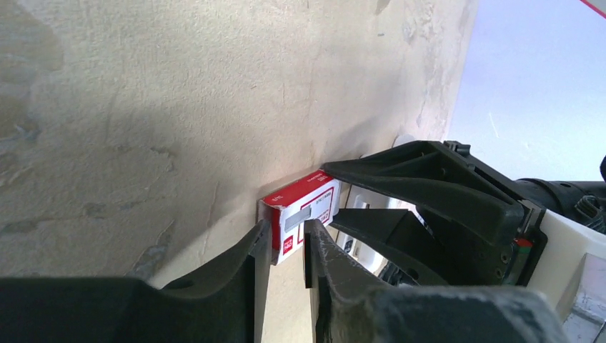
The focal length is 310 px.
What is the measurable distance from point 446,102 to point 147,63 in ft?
2.092

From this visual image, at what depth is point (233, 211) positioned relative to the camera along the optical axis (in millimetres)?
157

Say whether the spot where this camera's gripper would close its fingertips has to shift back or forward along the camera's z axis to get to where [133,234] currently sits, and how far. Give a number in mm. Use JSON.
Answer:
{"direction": "back", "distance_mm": 35}

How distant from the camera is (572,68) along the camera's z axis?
60.1cm

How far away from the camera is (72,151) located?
0.294 feet

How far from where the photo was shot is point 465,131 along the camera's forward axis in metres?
0.743

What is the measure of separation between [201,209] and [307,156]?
88 mm

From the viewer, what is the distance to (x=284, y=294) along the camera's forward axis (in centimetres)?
23.1

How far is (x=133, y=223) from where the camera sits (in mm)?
112

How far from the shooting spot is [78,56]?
8.5 centimetres

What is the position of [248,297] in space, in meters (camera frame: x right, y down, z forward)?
(-0.016, 0.033, 0.083)

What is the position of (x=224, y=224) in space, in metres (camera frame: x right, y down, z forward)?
(-0.042, 0.025, 0.154)

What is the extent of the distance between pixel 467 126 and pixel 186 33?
30.09 inches

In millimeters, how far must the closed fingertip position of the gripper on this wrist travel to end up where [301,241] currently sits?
51

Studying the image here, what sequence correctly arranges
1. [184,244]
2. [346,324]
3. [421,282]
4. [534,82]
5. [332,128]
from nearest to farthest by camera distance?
[346,324]
[184,244]
[421,282]
[332,128]
[534,82]

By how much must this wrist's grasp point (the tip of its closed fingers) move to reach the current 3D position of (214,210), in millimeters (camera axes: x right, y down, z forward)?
(-36, -8, -2)

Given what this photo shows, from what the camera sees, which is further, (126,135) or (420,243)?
(420,243)

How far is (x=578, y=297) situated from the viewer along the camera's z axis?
0.401 feet

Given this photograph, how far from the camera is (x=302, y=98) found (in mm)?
184

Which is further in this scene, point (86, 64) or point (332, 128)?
point (332, 128)

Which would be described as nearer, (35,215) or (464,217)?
(35,215)

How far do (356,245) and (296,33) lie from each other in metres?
0.191

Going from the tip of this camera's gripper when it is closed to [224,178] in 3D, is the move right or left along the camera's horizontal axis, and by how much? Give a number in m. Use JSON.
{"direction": "left", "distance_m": 0.032}

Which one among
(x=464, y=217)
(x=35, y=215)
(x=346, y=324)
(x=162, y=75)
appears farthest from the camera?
(x=464, y=217)

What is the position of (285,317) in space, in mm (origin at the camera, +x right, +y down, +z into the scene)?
(-17, 113, 242)

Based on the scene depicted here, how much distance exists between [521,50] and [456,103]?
161 millimetres

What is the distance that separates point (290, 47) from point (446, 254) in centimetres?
16.1
